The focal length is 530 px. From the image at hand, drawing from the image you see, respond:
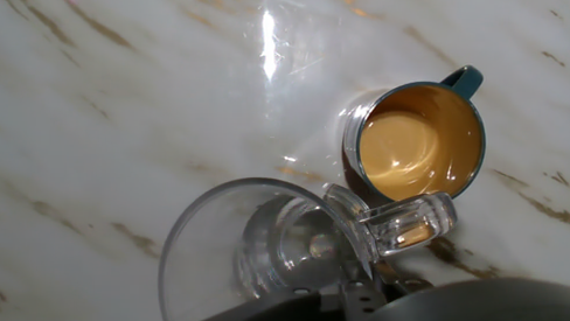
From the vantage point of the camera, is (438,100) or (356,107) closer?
(438,100)

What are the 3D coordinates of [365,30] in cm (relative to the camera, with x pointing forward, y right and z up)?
(44.1, 6.7, 10.8)

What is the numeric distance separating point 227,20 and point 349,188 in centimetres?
17.5

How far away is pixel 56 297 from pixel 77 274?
0.027 meters

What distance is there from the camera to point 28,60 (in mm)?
444

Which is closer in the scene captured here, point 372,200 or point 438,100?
point 438,100

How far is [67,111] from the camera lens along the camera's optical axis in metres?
0.446

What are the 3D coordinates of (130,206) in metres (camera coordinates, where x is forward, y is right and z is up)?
(0.451, -0.132, -0.039)

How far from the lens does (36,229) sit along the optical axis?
0.452 m

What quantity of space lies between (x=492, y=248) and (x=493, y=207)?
0.114 feet

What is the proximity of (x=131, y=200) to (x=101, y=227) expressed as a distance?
0.035m

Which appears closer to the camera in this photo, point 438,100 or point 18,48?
point 438,100

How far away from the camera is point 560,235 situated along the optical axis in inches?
17.79

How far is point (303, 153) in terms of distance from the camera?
44.8 cm

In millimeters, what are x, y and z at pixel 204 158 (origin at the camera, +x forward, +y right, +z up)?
(449, -68, 2)

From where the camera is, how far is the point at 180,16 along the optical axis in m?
0.441

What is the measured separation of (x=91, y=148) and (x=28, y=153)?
0.054m

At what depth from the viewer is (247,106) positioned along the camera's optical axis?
446mm

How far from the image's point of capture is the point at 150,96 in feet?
1.461

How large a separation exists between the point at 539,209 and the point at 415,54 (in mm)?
167

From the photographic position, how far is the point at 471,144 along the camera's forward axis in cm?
35.7
